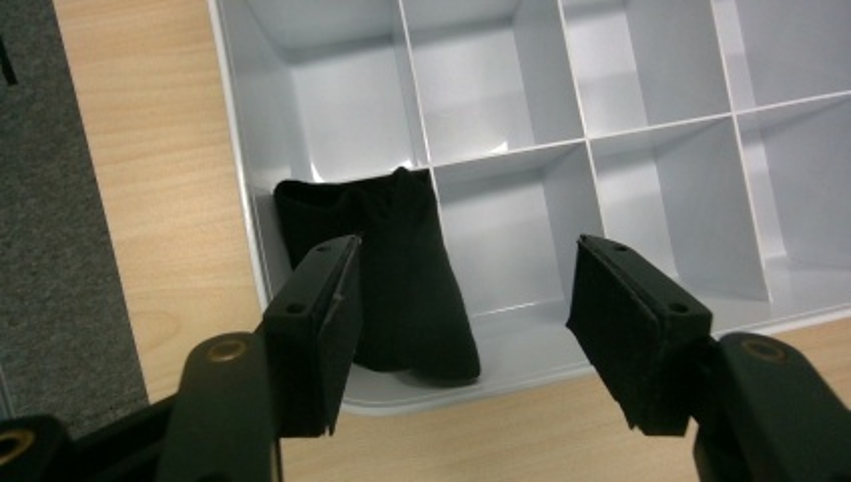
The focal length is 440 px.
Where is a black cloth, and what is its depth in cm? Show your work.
Position in the image: (382, 207)
Edge pixels: (350, 184), (400, 368)
Apparent size = √((400 − 350)² + (368 − 184)²) = 191 px
Actual size ≈ 7.1 cm
Distance from the camera = focal length × actual size / apparent size = 440 × 7.1 / 191 = 16.4 cm
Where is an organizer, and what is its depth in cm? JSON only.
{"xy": [587, 153], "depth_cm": 17.0}
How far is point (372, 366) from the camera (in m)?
0.173
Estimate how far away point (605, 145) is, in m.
0.192
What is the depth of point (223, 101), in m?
0.215
